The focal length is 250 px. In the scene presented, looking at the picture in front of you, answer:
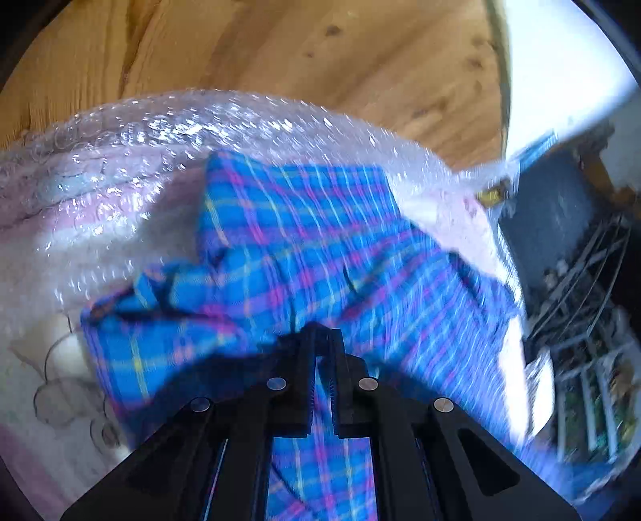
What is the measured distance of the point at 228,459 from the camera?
0.145ft

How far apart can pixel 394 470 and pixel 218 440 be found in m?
0.052

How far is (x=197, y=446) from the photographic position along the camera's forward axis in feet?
0.160

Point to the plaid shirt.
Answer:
(305, 241)

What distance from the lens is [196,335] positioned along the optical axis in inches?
3.92

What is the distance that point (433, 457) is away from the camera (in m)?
0.047

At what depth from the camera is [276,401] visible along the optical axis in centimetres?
7.4

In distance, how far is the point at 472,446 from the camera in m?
0.045

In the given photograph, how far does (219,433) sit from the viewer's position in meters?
0.059

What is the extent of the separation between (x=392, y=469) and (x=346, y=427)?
0.025m

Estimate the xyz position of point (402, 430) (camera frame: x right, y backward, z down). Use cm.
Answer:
(2.1, -5.1, 4.1)

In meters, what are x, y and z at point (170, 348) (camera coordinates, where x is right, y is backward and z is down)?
(-0.068, -0.093, 0.036)

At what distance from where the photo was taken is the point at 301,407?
7.2cm
